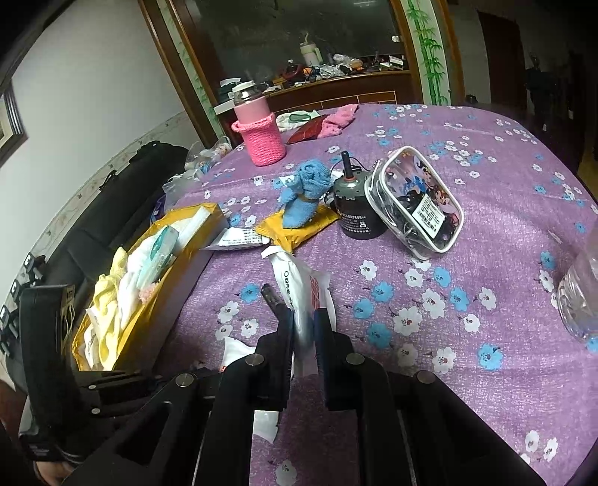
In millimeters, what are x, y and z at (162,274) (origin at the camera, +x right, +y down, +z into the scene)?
(-160, 20, 226)

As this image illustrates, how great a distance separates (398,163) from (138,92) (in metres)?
1.83

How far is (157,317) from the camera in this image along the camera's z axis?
0.20 metres

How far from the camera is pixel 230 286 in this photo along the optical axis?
24.9cm

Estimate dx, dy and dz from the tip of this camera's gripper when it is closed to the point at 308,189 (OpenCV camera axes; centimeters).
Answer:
(0.4, -9.8, 7.5)

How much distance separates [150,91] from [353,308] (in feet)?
6.29

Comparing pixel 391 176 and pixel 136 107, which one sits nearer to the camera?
pixel 391 176

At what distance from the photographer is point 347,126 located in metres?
0.50

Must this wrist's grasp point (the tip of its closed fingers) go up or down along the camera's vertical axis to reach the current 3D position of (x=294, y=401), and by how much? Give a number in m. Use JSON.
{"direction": "down", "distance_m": 0.070}

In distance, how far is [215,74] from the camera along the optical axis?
1097mm

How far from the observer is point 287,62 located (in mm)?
1030

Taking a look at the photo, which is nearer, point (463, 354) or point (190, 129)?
point (463, 354)

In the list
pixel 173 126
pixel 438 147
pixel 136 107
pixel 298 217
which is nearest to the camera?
pixel 298 217

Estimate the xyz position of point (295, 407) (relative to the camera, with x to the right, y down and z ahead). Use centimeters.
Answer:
(-0.6, 10.9, 14.1)

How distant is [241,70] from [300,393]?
1.70 m

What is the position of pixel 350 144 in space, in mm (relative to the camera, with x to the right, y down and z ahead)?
(93, -220, 407)

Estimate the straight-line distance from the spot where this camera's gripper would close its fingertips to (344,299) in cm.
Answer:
7.5

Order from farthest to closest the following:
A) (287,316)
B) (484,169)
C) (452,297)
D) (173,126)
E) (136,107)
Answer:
(173,126)
(136,107)
(484,169)
(452,297)
(287,316)

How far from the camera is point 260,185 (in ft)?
1.24

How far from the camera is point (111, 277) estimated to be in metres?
0.23

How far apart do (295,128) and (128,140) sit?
132.3 cm

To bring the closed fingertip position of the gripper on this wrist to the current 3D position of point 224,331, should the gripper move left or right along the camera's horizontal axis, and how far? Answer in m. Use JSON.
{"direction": "left", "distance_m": 0.079}

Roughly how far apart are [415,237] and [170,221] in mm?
385

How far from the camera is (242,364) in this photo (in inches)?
2.92

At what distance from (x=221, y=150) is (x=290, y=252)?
1.14 metres

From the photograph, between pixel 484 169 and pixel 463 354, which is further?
pixel 484 169

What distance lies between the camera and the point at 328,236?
0.25 meters
